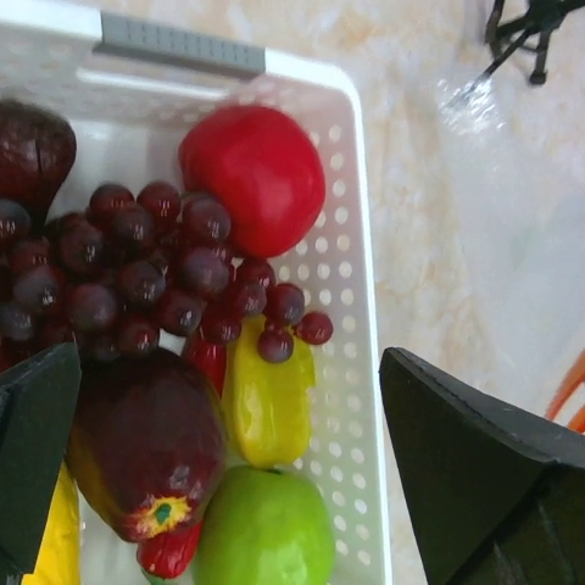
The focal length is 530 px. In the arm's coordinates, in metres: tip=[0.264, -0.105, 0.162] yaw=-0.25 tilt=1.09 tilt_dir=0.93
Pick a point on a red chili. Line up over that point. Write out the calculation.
Red chili: pixel (204, 350)
Going straight down, the gripper lands at: (97, 354)
Error right in the image ≈ 0.071 m
Error up in the image ≈ 0.001 m
Image right, in the arm's axes = (cos(yaw), sin(yaw)) = (cos(-0.25), sin(-0.25)) = (0.969, -0.247)
Image up, in the arm's axes = (-sin(yaw), cos(yaw)) = (0.247, 0.969)
Move = error right · image right + error up · image up = 0.071 · (0.969, -0.247) + 0.001 · (0.247, 0.969) = (0.069, -0.017) m
New position = tip + move = (0.264, -0.105) + (0.069, -0.017) = (0.333, -0.122) m
Distance to move = √(0.069² + (-0.017)²) = 0.071 m
Already lined up (within 0.02 m)? 0.071 ≥ 0.02, so no
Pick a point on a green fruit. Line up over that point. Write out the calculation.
Green fruit: pixel (265, 541)
Going straight down, the gripper lands at: (97, 354)
Error right in the image ≈ 0.084 m
Error up in the image ≈ -0.092 m
Image right, in the arm's axes = (cos(yaw), sin(yaw)) = (cos(-0.25), sin(-0.25)) = (0.969, -0.247)
Image up, in the arm's axes = (-sin(yaw), cos(yaw)) = (0.247, 0.969)
Move = error right · image right + error up · image up = 0.084 · (0.969, -0.247) + (-0.092) · (0.247, 0.969) = (0.059, -0.110) m
New position = tip + move = (0.264, -0.105) + (0.059, -0.110) = (0.323, -0.215) m
Distance to move = √(0.059² + (-0.110)²) = 0.125 m
Already lined up (within 0.02 m)? 0.125 ≥ 0.02, so no
